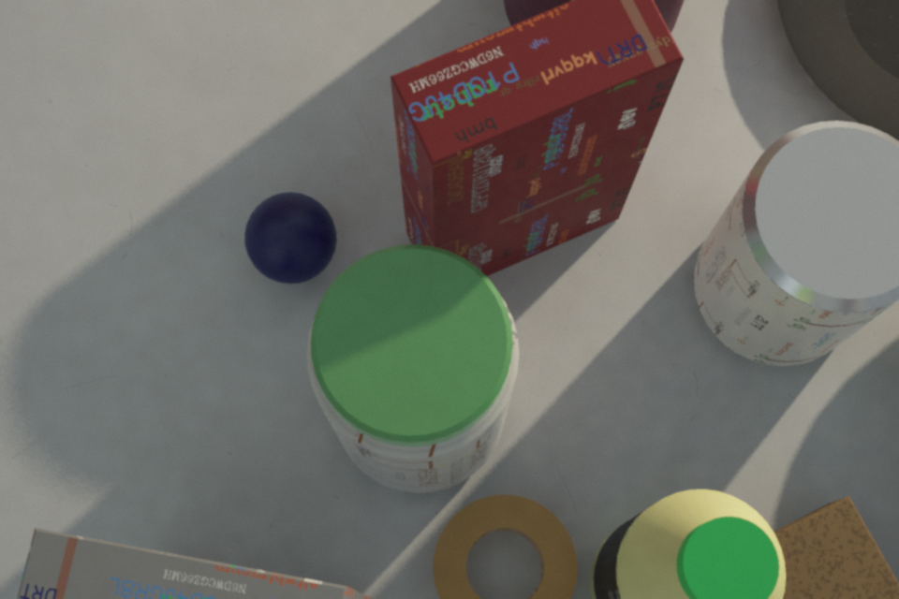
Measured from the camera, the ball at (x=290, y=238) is 22.5 inches away.
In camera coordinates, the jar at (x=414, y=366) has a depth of 17.8 inches.
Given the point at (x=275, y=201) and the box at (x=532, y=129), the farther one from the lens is the point at (x=275, y=201).
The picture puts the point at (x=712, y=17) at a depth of 25.1 inches.
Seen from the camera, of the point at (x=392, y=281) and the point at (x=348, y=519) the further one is the point at (x=348, y=519).
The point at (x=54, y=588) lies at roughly 16.1 inches from the camera.
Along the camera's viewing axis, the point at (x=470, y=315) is 18.0 inches out.
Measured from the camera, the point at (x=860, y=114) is 24.0 inches away.
